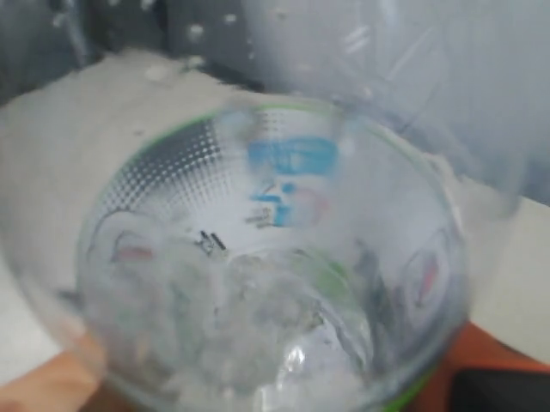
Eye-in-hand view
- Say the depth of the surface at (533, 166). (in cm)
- Looks like 53.2 centimetres.
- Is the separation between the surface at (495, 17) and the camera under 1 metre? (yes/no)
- yes
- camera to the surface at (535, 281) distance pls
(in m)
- Estimated at 0.462 metres.
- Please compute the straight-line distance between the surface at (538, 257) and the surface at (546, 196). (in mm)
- The distance is about 99 millimetres.
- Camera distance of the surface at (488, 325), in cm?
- The surface at (488, 325) sits about 42.3 centimetres away.
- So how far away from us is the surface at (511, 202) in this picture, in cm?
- 55.2 centimetres.
